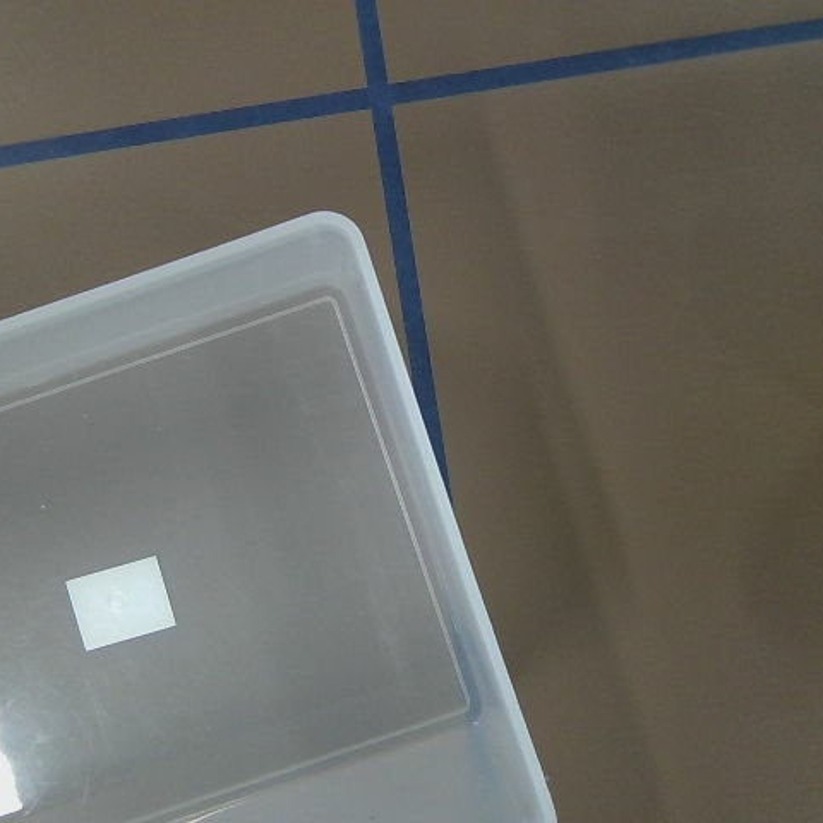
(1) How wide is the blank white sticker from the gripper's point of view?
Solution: 4.5 cm
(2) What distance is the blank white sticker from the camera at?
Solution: 37.9 cm
